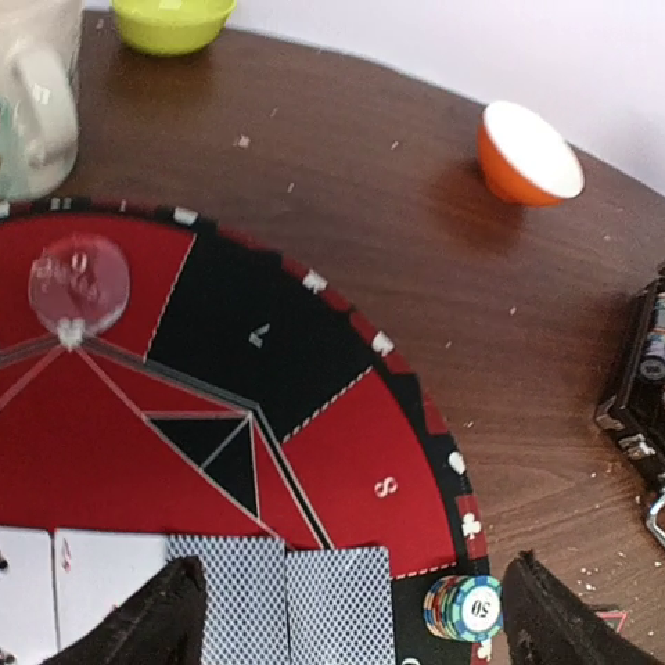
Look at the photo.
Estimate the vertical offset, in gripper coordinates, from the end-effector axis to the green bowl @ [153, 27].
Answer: up 0.195 metres
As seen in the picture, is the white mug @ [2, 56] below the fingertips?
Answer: no
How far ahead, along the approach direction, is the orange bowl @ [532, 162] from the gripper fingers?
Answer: 0.402 metres
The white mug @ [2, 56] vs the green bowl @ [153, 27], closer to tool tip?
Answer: the white mug
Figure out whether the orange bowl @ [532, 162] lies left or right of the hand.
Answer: right
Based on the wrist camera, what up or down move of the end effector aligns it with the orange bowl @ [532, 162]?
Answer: up 0.077 metres
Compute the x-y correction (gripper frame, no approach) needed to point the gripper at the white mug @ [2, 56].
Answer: left 0.162 metres and up 0.147 metres
